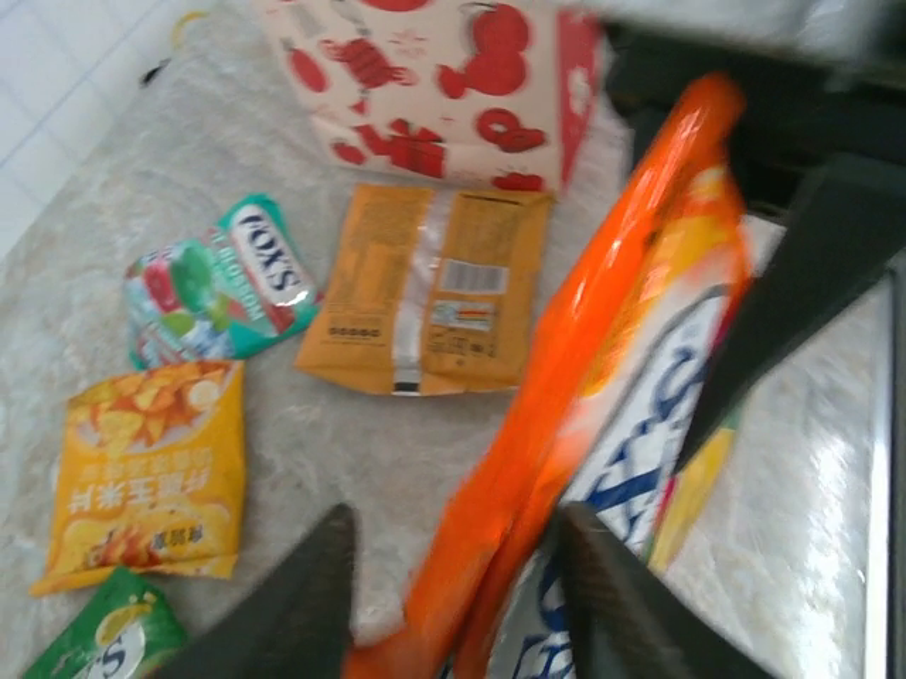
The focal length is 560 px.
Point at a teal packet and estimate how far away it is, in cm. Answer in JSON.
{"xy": [224, 293], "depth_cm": 40.2}
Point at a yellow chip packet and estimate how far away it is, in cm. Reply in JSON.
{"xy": [152, 466], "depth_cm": 36.2}
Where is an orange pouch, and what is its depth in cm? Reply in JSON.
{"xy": [666, 258], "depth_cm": 9.6}
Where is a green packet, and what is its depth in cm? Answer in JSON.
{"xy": [123, 635], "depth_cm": 31.3}
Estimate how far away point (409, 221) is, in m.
0.399
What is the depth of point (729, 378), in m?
0.120
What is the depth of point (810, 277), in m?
0.107
